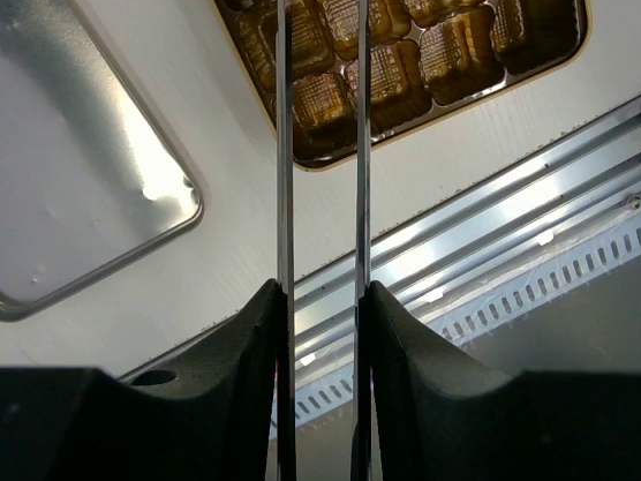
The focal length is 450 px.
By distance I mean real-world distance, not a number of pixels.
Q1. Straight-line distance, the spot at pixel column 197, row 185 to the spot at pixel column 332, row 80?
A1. 11.8cm.

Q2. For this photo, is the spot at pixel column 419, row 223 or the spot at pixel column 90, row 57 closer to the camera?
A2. The spot at pixel column 90, row 57.

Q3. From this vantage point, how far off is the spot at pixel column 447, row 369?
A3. 8.0cm.

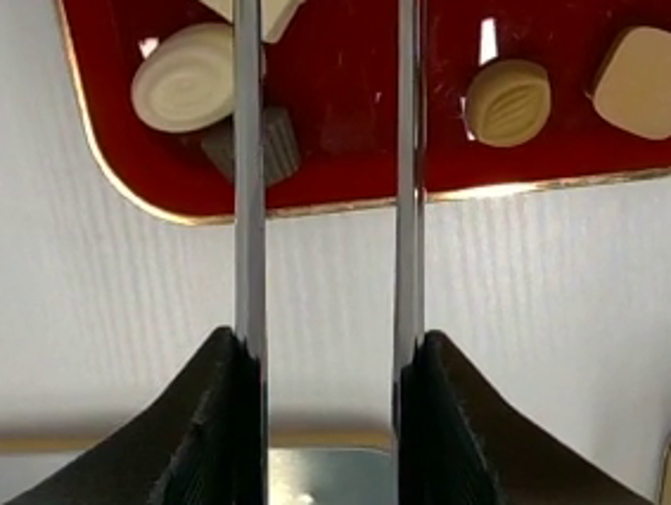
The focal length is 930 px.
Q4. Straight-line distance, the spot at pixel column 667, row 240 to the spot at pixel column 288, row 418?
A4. 13.2cm.

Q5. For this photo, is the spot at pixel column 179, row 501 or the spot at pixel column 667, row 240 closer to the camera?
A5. The spot at pixel column 179, row 501.

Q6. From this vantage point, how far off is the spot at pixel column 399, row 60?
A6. 25.3cm.

